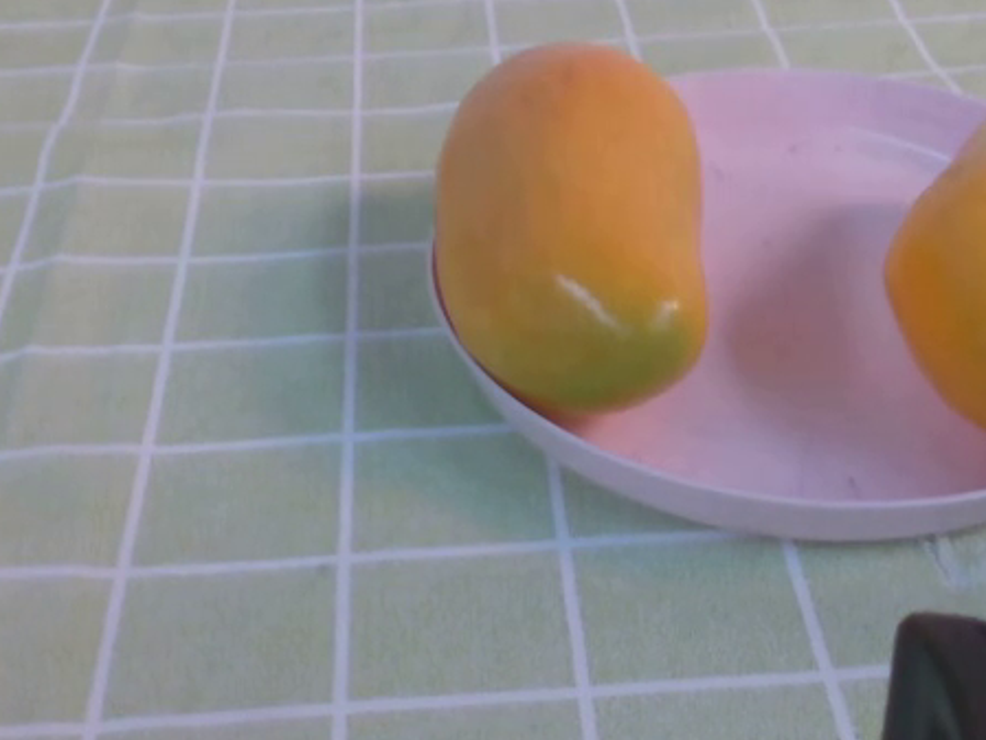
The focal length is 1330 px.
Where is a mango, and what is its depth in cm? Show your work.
Position in the image: (569, 196)
Endpoints: (435, 234), (698, 224)
Apparent span = sqrt((698 - 435)^2 + (234 - 224)^2) = 263 px
Real span ≈ 6.1 cm
Distance = focal length * real span / apparent span = 1330 * 6.1 / 263 = 30.8 cm
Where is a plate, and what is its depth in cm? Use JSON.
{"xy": [804, 431], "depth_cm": 31.4}
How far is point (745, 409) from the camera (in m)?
0.320
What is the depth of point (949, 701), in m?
0.094
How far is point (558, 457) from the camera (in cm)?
30.2
